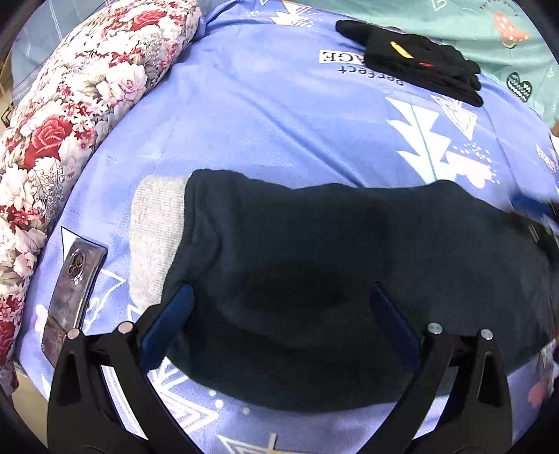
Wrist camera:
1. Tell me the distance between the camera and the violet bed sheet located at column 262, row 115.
Approx. 8.4 in.
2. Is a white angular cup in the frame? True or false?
False.
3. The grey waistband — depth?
Approx. 4.4 in.
